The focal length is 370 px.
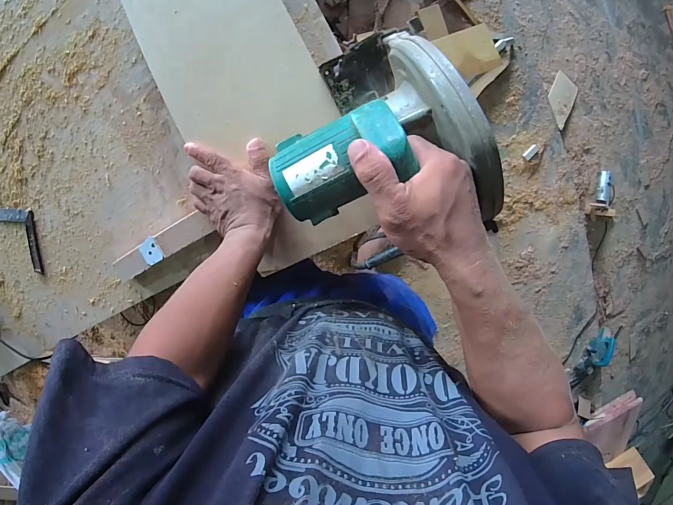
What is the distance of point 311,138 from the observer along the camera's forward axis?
1.188ft

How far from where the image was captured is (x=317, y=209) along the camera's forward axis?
37.6 cm

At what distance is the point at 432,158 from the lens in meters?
0.268

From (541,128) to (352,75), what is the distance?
107.4 centimetres

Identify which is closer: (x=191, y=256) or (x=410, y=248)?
(x=410, y=248)

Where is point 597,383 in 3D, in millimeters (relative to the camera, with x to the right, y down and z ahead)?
(1524, 805, 1651)

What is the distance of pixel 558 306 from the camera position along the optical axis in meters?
1.444

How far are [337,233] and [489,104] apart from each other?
977 millimetres

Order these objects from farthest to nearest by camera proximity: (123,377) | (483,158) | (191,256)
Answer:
(191,256)
(483,158)
(123,377)

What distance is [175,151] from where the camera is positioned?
1.582 feet

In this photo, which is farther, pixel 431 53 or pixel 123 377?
pixel 431 53

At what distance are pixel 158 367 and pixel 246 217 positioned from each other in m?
0.226

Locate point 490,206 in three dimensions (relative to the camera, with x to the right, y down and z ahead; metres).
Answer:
(0.149, -0.044, 0.332)

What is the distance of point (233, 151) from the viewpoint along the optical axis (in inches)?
17.75

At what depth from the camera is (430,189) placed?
10.08 inches

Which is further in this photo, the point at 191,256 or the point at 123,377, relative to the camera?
the point at 191,256

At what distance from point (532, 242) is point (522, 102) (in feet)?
1.813

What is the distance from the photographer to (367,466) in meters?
0.215

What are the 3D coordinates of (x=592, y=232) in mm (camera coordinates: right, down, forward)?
(1203, -77, 1415)

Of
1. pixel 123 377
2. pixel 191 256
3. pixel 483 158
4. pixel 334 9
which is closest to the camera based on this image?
pixel 123 377

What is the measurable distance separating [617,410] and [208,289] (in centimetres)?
232.5

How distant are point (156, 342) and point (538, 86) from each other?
4.649ft

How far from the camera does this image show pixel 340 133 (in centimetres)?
34.9
